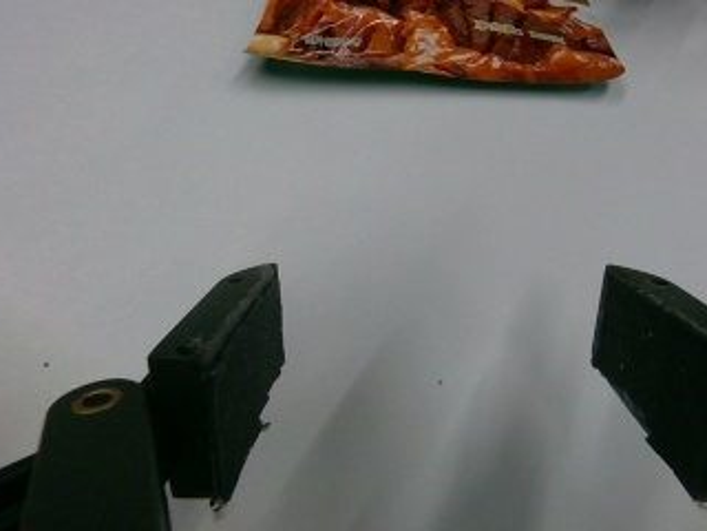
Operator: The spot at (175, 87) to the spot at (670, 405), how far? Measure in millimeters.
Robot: 220 millimetres
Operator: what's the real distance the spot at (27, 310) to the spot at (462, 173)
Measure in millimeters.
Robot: 150 millimetres
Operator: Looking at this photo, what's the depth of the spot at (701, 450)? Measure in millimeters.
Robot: 64 millimetres
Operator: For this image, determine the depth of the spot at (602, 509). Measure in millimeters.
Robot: 109 millimetres
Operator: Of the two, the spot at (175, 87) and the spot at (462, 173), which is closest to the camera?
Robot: The spot at (462, 173)
